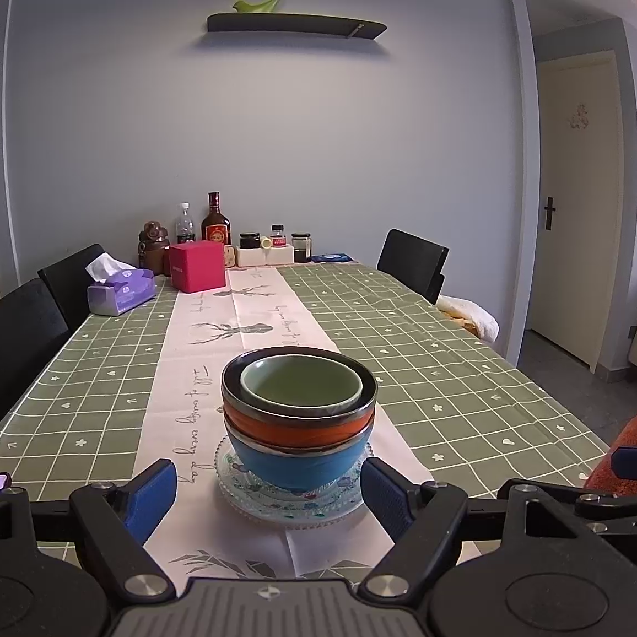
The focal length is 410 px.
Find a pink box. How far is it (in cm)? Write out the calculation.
Pixel: (197, 262)
Edges: (195, 241), (199, 290)
Apparent size = √((199 - 195)² + (290 - 241)²) = 49 px
True size ≈ 13.1 cm
Distance = focal length · true size / apparent size = 410 · 13.1 / 49 = 109.6 cm
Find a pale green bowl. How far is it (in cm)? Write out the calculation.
Pixel: (286, 384)
Edges: (240, 383), (362, 387)
Apparent size = √((362 - 240)² + (387 - 383)²) = 122 px
True size ≈ 9.7 cm
Distance = focal length · true size / apparent size = 410 · 9.7 / 122 = 32.6 cm
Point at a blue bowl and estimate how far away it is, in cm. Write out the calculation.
Pixel: (295, 471)
Edges: (238, 456), (360, 455)
Apparent size = √((360 - 238)² + (456 - 455)²) = 122 px
True size ≈ 9.7 cm
Distance = focal length · true size / apparent size = 410 · 9.7 / 122 = 32.6 cm
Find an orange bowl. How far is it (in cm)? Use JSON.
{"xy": [282, 436], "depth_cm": 28.4}
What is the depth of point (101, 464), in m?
0.413
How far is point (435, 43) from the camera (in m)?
1.123
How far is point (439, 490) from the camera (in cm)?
9.5
